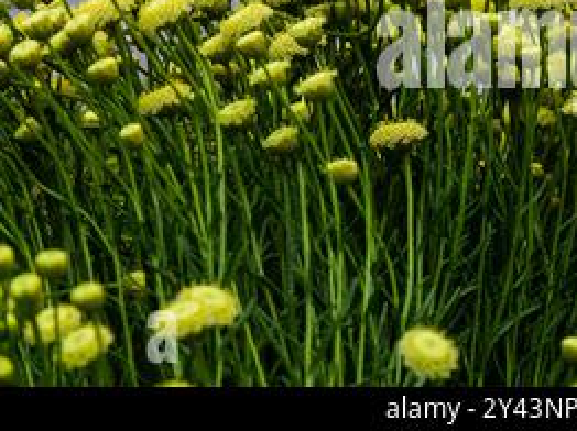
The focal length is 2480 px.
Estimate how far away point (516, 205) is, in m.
0.61
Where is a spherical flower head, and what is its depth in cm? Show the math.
Pixel: (212, 304)
Edges: (181, 291), (236, 315)
Size in pixels = sqrt((236 - 181)**2 + (315 - 291)**2) = 60 px
Physical size ~ 1.3 cm
Depth = focal length * physical size / size in pixels = 2480 * 1.3 / 60 = 53.7 cm
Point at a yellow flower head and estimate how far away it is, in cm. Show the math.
Pixel: (428, 352)
Edges: (404, 337), (454, 370)
Size in pixels = sqrt((454 - 404)**2 + (370 - 337)**2) = 60 px
Physical size ~ 1.3 cm
Depth = focal length * physical size / size in pixels = 2480 * 1.3 / 60 = 53.7 cm
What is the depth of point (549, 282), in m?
0.59
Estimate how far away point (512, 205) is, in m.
0.61
